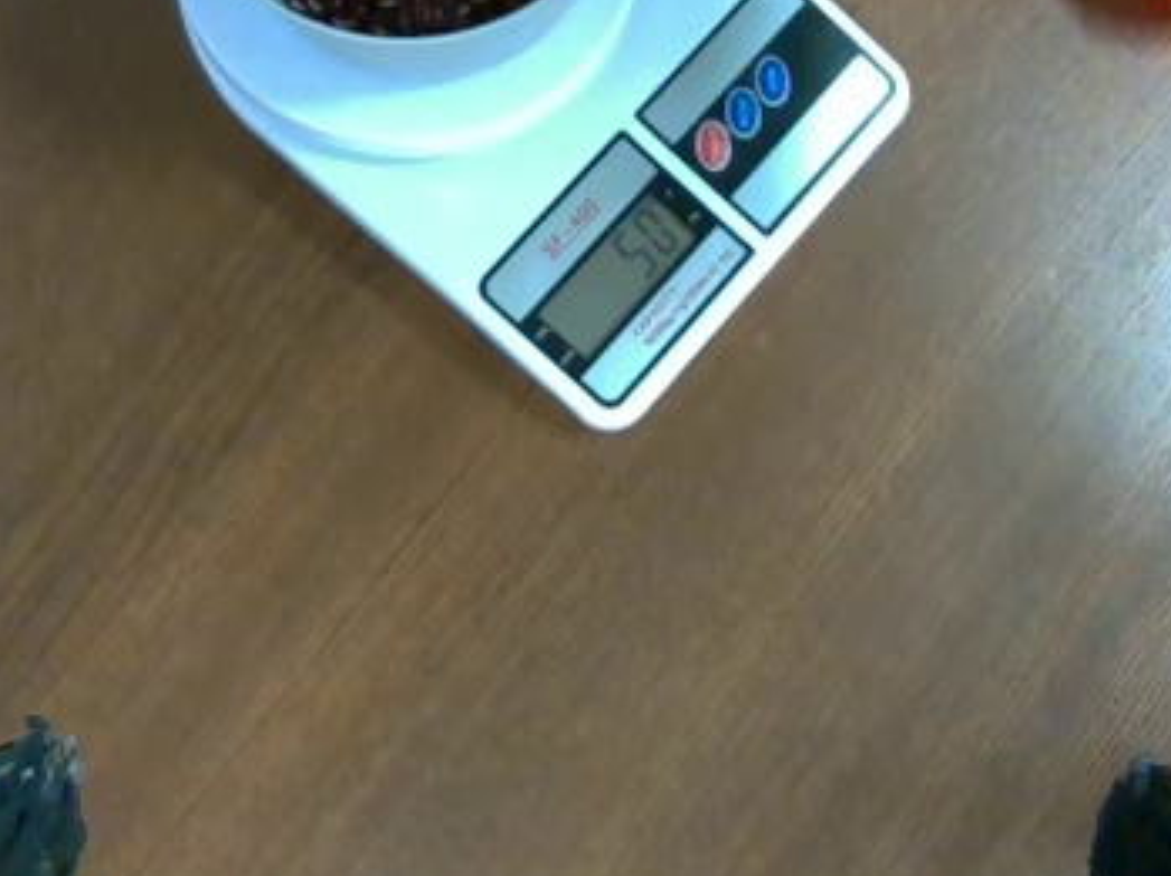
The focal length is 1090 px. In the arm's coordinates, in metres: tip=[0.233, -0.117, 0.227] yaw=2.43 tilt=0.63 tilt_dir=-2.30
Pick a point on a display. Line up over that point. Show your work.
Display: at (645, 246)
Spot straight below the gripper: (591, 679)
Offset right in the image ≈ 0.015 m
Offset up in the image ≈ 0.130 m
Image right, in the arm's axes = (cos(yaw), sin(yaw)) = (cos(2.43), sin(2.43)) = (-0.757, 0.653)
Image up, in the arm's axes = (-sin(yaw), cos(yaw)) = (-0.653, -0.757)
Move = offset right × image right + offset up × image up = 0.015 × (-0.757, 0.653) + 0.130 × (-0.653, -0.757) = (-0.096, -0.089) m
Goal = tip + move = (0.233, -0.117) + (-0.096, -0.089) = (0.137, -0.206) m
Length of the move = √((-0.096)² + (-0.089)²) = 0.131 m
Lined up before the move (within 0.02 m)? 0.131 ≥ 0.02, so no
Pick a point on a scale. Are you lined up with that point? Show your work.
Scale: at (592, 186)
Spot straight below the gripper: (591, 679)
Offset right in the image ≈ -0.002 m
Offset up in the image ≈ 0.148 m
Image right, in the arm's axes = (cos(yaw), sin(yaw)) = (cos(2.43), sin(2.43)) = (-0.757, 0.653)
Image up, in the arm's axes = (-sin(yaw), cos(yaw)) = (-0.653, -0.757)
Move = offset right × image right + offset up × image up = -0.002 × (-0.757, 0.653) + 0.148 × (-0.653, -0.757) = (-0.095, -0.113) m
Goal = tip + move = (0.233, -0.117) + (-0.095, -0.113) = (0.138, -0.230) m
Length of the move = √((-0.095)² + (-0.113)²) = 0.148 m
Lined up (within 0.02 m)? 0.148 ≥ 0.02, so no
